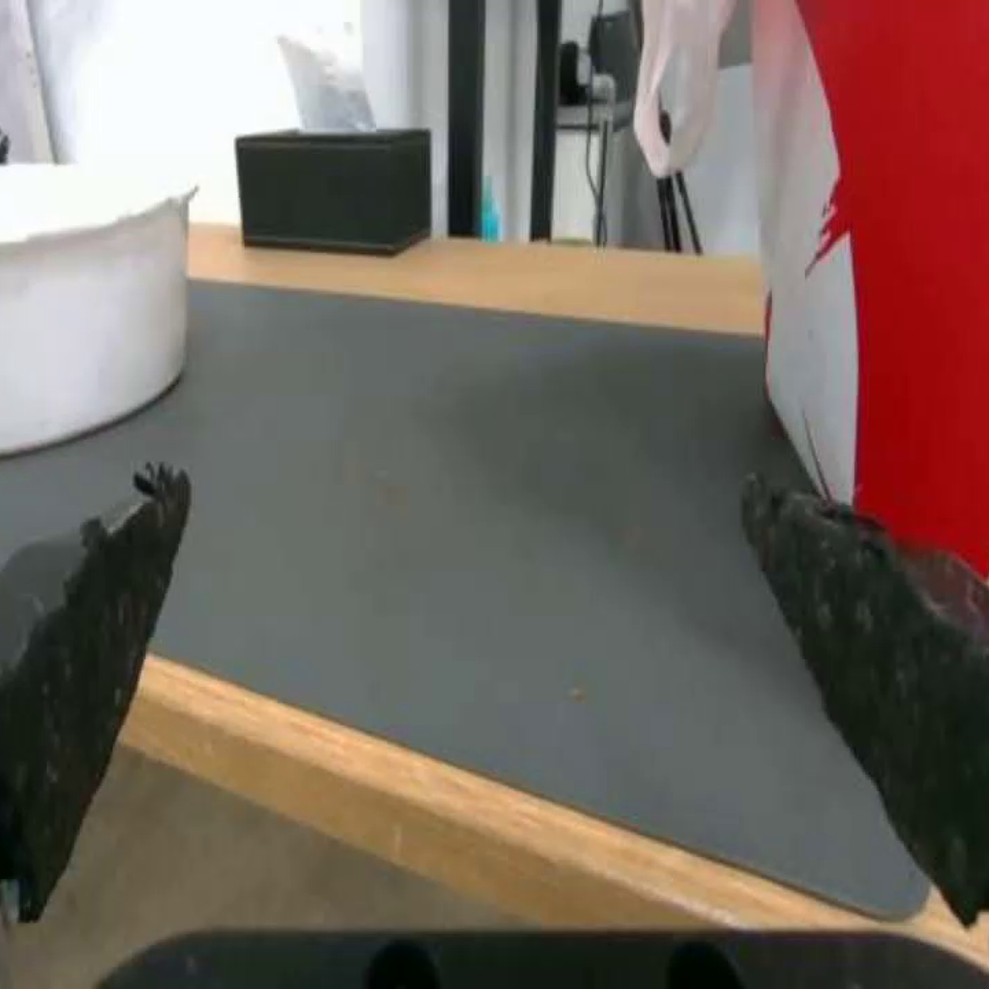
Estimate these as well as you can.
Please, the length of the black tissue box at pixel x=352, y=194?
About 226 millimetres

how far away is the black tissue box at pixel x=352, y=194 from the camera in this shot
About 740 millimetres

